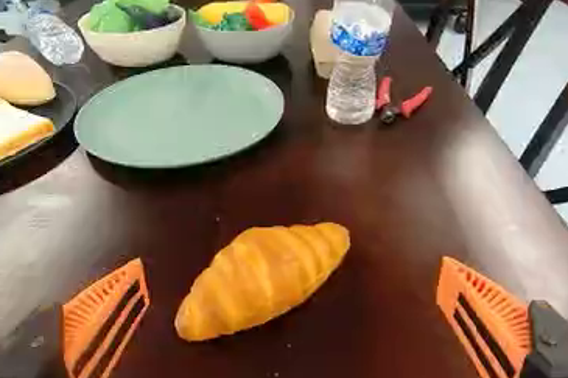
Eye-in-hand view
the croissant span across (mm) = 61
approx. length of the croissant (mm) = 138
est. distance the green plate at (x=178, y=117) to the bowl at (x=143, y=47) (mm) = 171
